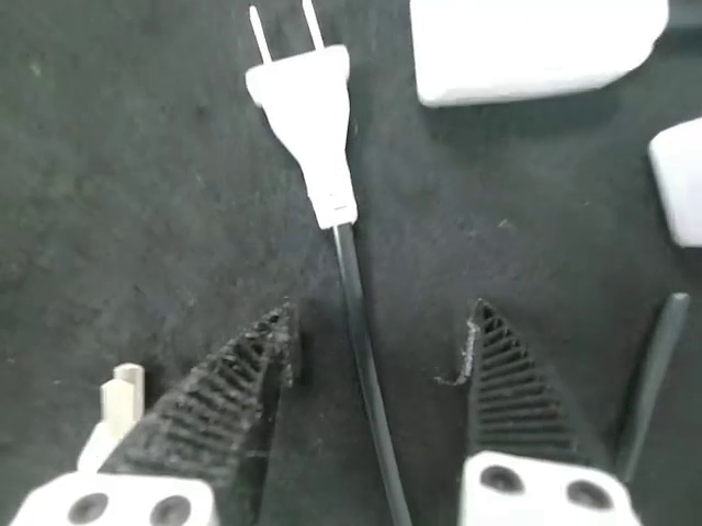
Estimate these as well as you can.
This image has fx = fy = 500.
1. Give the depth of point (402, 105) relative to the camera. In millimetres, please. A rough figure will do.
125 mm
2. I need the actual distance from point (234, 239) to the white two-prong plug at pixel (302, 98), not the on-screen one. In millimetres, please. A rough figure will do.
39 mm
3. Is the white two-prong plug at pixel (302, 98) out past 70 mm from the camera?
yes
